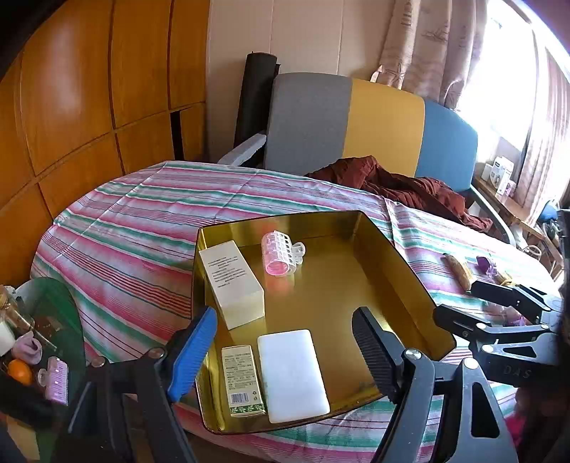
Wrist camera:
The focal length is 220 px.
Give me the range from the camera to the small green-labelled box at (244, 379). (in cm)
Depth: 17.5 centimetres.

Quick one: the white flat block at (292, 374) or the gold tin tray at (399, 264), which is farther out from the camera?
Farther: the gold tin tray

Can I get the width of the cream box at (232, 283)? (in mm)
51 millimetres

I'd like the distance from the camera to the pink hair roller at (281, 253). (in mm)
About 311 millimetres.

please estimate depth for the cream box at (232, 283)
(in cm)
The camera is 23.6 centimetres from the cream box at (232, 283).

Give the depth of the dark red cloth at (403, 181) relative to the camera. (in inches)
It's about 24.1 inches away.

